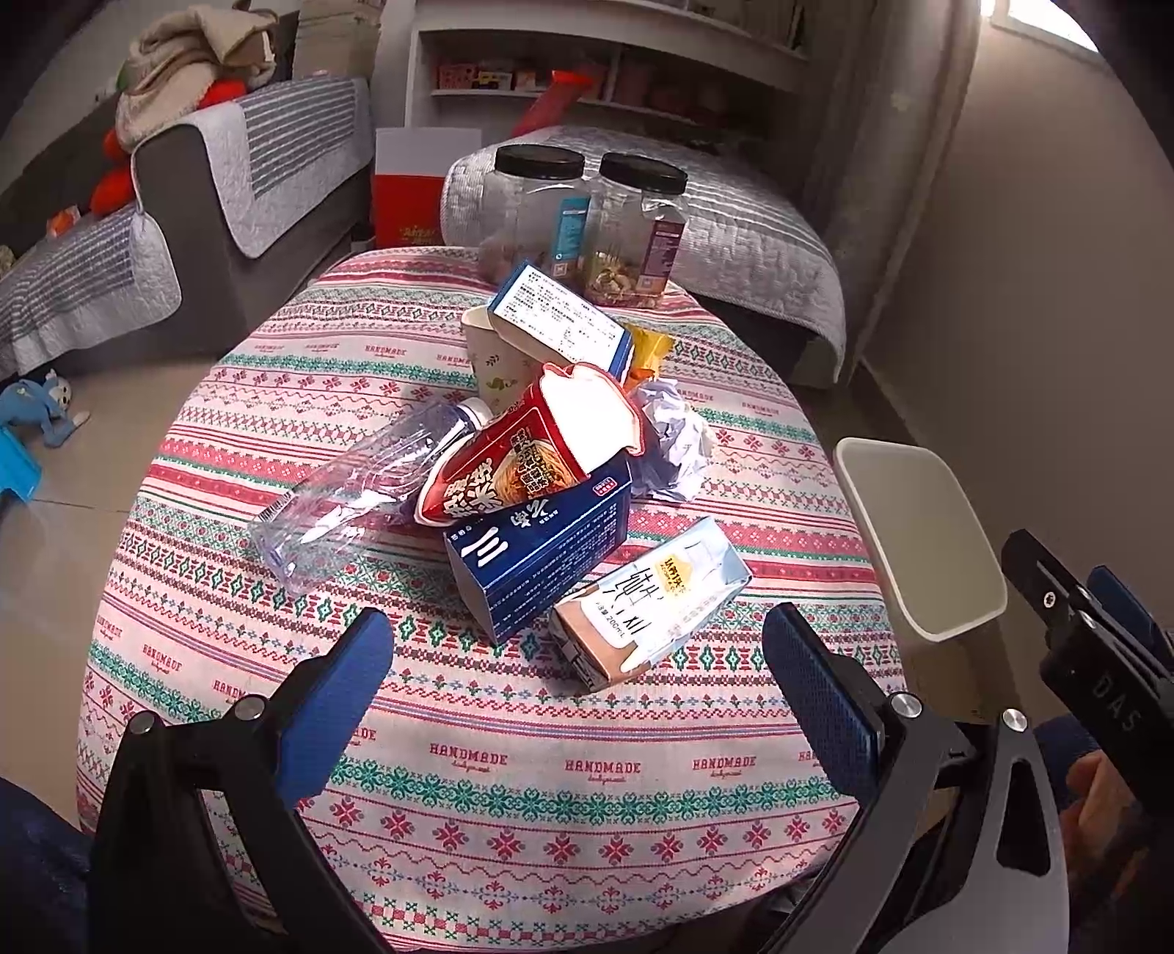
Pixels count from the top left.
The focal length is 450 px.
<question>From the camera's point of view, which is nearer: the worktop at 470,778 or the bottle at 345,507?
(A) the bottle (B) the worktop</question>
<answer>(B) the worktop</answer>
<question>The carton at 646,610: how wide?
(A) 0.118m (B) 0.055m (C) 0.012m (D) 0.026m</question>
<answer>(B) 0.055m</answer>
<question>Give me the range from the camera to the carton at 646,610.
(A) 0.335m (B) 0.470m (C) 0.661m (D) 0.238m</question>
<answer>(D) 0.238m</answer>
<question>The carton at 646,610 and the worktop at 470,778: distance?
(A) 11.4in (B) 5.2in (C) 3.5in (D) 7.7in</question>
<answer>(B) 5.2in</answer>
